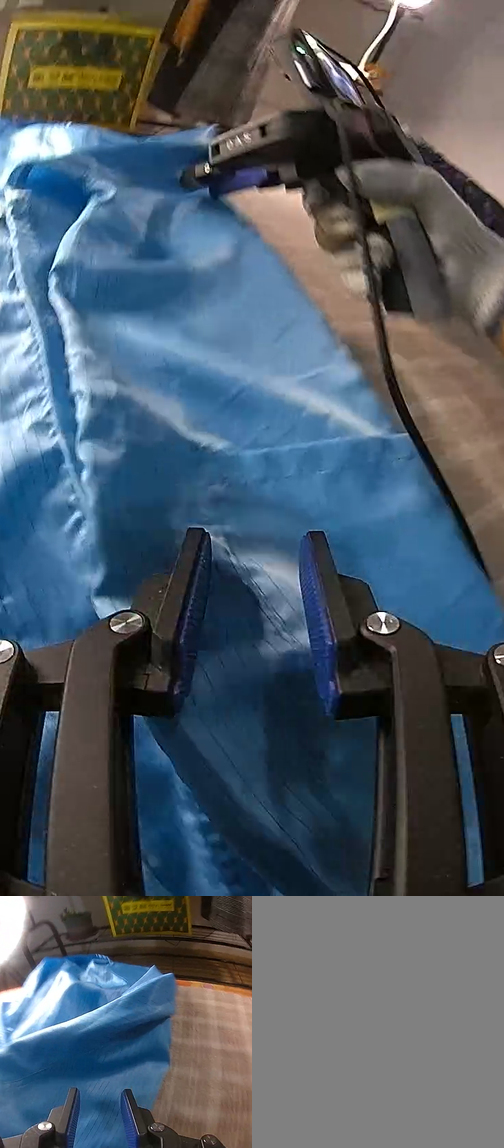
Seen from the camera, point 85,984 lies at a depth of 0.233 metres.
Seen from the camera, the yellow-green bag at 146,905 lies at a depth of 0.576 metres.
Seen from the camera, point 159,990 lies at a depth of 0.201 metres.
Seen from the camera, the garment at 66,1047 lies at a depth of 0.176 metres.
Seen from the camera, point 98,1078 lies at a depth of 0.166 metres.
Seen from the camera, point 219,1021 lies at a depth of 0.213 metres.
